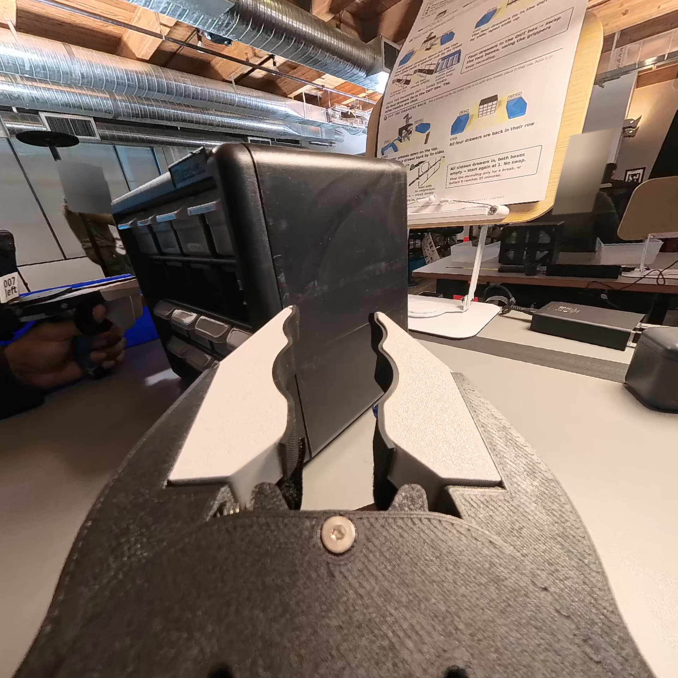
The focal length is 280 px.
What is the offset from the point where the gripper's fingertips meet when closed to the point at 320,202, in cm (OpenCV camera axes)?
(-1.0, -6.8, 2.0)

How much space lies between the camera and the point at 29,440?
0.288 meters

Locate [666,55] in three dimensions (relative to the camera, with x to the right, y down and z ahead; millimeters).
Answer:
(4628, -4000, 4015)

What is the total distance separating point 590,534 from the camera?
0.160m

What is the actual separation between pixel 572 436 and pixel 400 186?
241 millimetres

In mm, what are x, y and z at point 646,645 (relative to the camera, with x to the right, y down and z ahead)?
(129, 129, 120)

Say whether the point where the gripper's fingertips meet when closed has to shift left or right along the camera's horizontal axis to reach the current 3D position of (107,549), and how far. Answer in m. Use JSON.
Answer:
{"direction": "left", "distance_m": 0.040}

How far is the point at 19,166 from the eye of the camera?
16.279ft

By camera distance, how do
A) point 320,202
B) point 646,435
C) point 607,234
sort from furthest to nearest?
point 607,234, point 646,435, point 320,202

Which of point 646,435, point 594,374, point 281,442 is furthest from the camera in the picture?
point 594,374

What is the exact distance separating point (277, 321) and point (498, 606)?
4.05 inches

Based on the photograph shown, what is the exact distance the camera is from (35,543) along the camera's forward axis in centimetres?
18.8

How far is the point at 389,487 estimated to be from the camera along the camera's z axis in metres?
0.198

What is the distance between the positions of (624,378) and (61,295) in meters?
0.626

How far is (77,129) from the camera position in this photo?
184.52 inches

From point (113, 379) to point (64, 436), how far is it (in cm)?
11.9

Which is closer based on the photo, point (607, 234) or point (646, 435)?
point (646, 435)

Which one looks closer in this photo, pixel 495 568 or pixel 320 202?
pixel 495 568

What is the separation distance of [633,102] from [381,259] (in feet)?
25.816

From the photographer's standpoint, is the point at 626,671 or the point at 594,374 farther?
the point at 594,374

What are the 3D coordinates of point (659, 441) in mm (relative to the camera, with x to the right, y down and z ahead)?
(239, 76, 212)

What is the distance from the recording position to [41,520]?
20.4 cm

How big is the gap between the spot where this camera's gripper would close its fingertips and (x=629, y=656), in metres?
0.134

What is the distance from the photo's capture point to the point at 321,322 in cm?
19.5

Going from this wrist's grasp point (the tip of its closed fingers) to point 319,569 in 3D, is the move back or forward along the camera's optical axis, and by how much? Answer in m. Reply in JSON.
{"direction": "back", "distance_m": 0.107}

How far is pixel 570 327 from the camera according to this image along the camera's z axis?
0.365 m

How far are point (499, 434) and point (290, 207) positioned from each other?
14.7 cm
